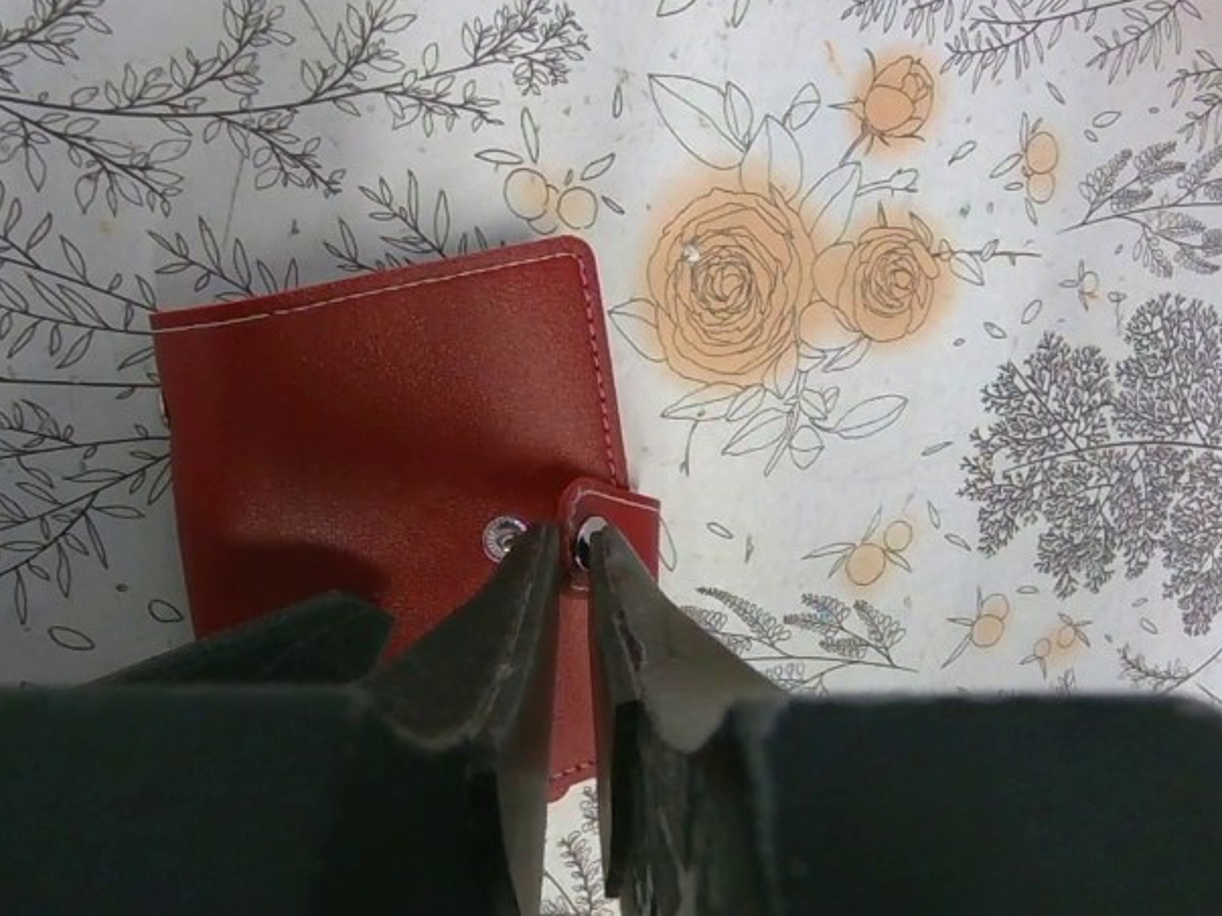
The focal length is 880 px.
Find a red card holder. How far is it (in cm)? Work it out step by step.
Location: (394, 400)
Endpoints: (174, 500), (616, 417)
Size in the image = sqrt((616 - 174)^2 + (500 - 417)^2) = 450 px
Actual size: about 7.8 cm
Depth = focal length * actual size / size in the image = 880 * 7.8 / 450 = 15.3 cm
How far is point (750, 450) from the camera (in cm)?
19.4
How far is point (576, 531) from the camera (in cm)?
15.9
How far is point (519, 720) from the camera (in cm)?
7.9
